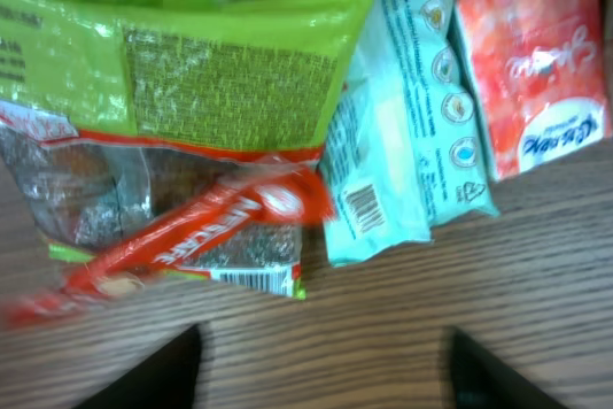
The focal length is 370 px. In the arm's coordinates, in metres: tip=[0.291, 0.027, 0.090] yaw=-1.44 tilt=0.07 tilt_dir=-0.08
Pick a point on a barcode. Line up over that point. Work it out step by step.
Barcode: at (363, 201)
Going straight down, the gripper lands at: (322, 220)
Gap right in the picture ≈ 0.018 m
Gap up in the picture ≈ 0.008 m
Picture right, in the arm's axes = (cos(yaw), sin(yaw)) = (cos(-1.44), sin(-1.44)) = (0.130, -0.991)
Picture up, in the arm's axes = (-sin(yaw), cos(yaw)) = (0.991, 0.130)
Move = gap right × picture right + gap up × picture up = 0.018 × (0.130, -0.991) + 0.008 × (0.991, 0.130) = (0.010, -0.017) m
Goal = tip + move = (0.291, 0.027) + (0.010, -0.017) = (0.301, 0.010) m
Distance to move = √(0.010² + (-0.017)²) = 0.01972 m
Lined up before the move (within 0.02 m)? 0.01972 < 0.02, so yes
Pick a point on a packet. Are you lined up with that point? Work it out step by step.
Packet: at (528, 40)
Going straight down, the gripper lands at: (322, 220)
Gap right in the picture ≈ 0.072 m
Gap up in the picture ≈ 0.075 m
Picture right, in the arm's axes = (cos(yaw), sin(yaw)) = (cos(-1.44), sin(-1.44)) = (0.130, -0.991)
Picture up, in the arm's axes = (-sin(yaw), cos(yaw)) = (0.991, 0.130)
Move = gap right × picture right + gap up × picture up = 0.072 × (0.130, -0.991) + 0.075 × (0.991, 0.130) = (0.084, -0.062) m
Goal = tip + move = (0.291, 0.027) + (0.084, -0.062) = (0.375, -0.035) m
Distance to move = √(0.084² + (-0.062)²) = 0.104 m
Lined up (within 0.02 m)? 0.104 ≥ 0.02, so no
